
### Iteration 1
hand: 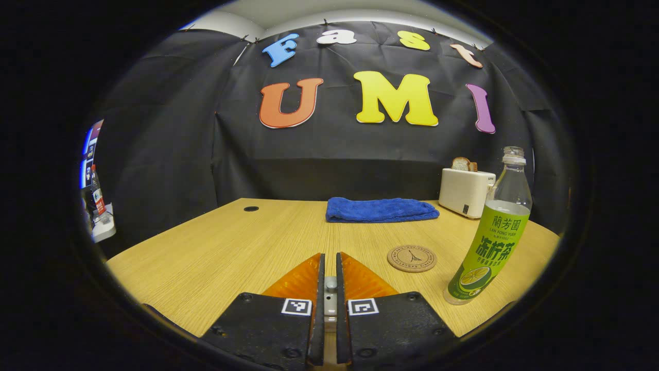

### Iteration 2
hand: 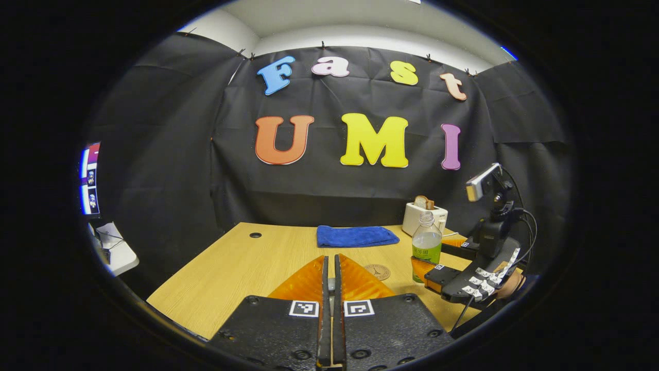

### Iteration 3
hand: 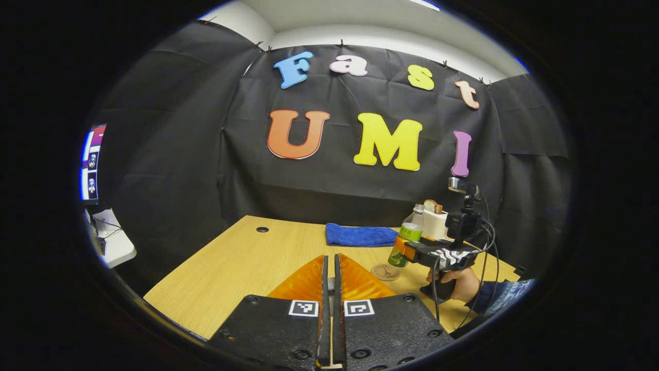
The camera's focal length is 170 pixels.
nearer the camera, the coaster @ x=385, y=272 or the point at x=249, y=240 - the coaster @ x=385, y=272
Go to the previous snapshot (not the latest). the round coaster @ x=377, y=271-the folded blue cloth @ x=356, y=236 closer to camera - the round coaster
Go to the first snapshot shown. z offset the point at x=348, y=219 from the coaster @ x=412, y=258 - 186 mm
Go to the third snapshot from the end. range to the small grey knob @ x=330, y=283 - 94 mm
